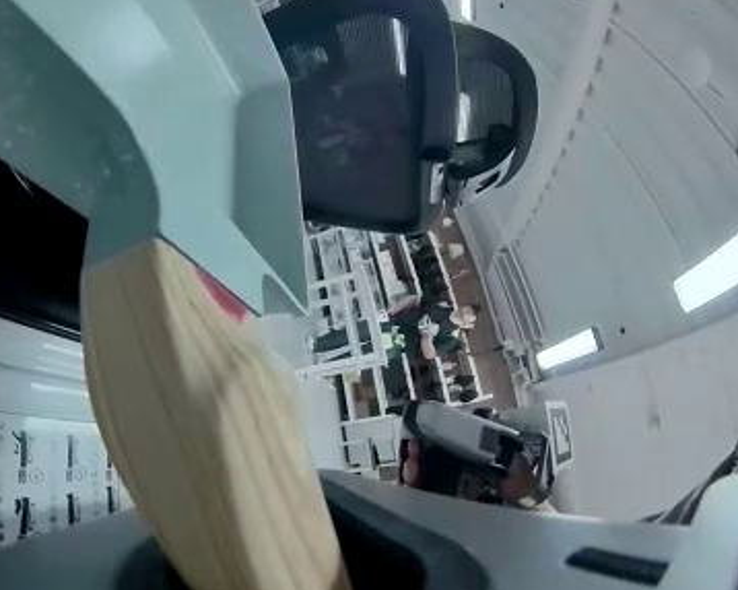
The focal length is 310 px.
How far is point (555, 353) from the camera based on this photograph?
313.9 centimetres

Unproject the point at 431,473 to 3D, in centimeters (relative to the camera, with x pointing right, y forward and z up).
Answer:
(6.0, 25.1, -15.0)

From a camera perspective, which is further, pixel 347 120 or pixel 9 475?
pixel 347 120

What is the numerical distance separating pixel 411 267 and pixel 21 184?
451.3cm

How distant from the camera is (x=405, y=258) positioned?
15.039 feet

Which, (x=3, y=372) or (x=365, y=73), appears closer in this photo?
(x=3, y=372)

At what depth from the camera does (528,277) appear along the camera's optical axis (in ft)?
13.44

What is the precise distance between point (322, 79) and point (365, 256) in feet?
13.96

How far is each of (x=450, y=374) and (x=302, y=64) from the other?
409.8 centimetres

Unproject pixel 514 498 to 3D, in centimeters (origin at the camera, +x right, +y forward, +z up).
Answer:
(13.7, 24.6, -17.3)

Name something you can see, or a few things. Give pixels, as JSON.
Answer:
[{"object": "wooden handle", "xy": [209, 459]}]

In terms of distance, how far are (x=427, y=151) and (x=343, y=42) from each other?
0.590ft

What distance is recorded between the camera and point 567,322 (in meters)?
3.41

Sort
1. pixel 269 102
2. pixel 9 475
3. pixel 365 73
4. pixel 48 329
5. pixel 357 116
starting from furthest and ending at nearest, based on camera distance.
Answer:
pixel 357 116 > pixel 365 73 > pixel 269 102 > pixel 48 329 > pixel 9 475

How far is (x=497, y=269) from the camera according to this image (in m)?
4.43

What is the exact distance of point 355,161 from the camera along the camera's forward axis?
0.50m

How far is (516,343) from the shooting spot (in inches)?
166.62

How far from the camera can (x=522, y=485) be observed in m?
0.24
